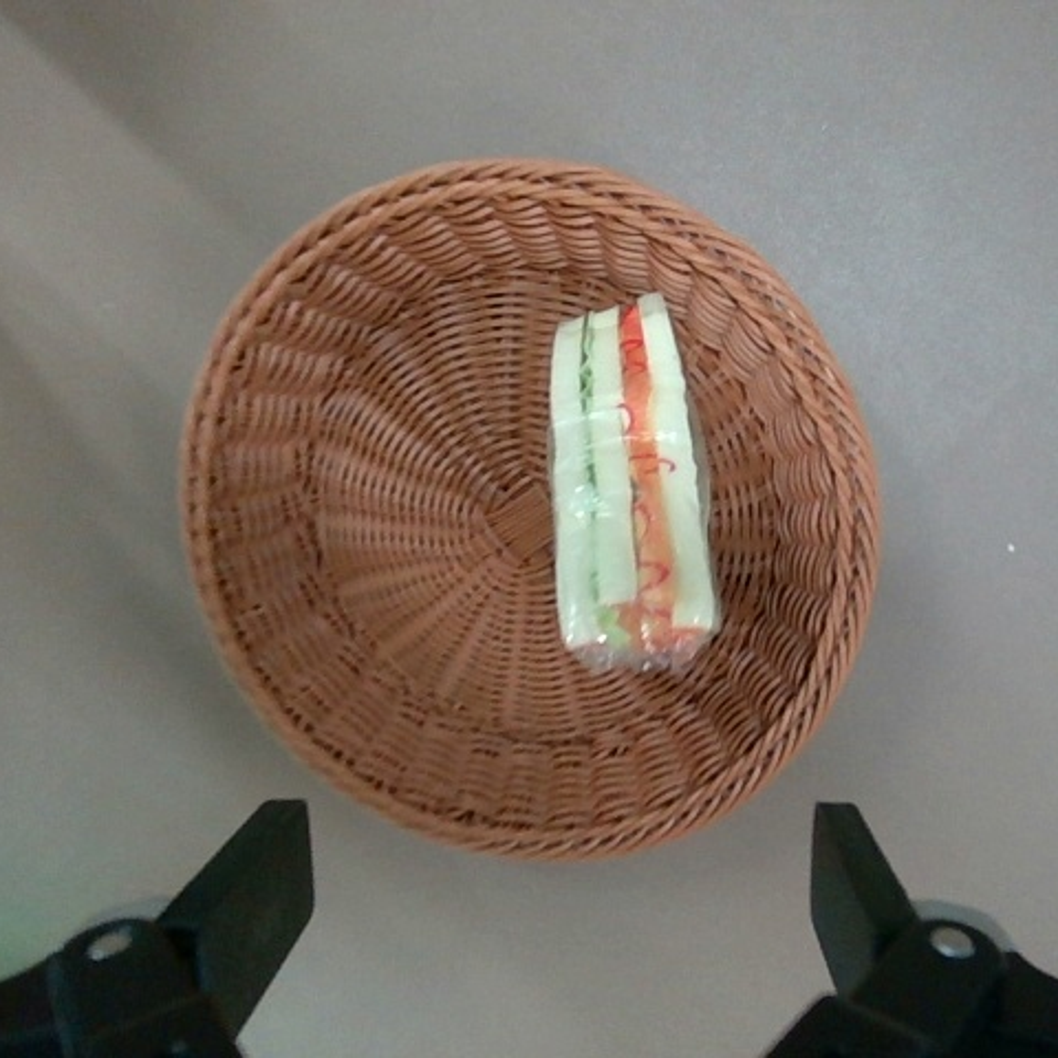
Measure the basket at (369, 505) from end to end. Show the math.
Physical span ~ 28.9 cm
Endpoints: (531, 162), (531, 856)
Apparent span = 856 - 162 = 694 px
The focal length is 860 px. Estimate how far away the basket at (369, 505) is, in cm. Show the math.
Depth = focal length * physical span / apparent span = 860 * 28.9 / 694 = 35.8 cm
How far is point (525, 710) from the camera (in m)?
0.41
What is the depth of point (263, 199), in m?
0.38
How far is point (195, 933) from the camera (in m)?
0.11
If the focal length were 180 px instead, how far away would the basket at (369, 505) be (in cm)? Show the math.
Depth = focal length * physical span / apparent span = 180 * 28.9 / 694 = 7.5 cm
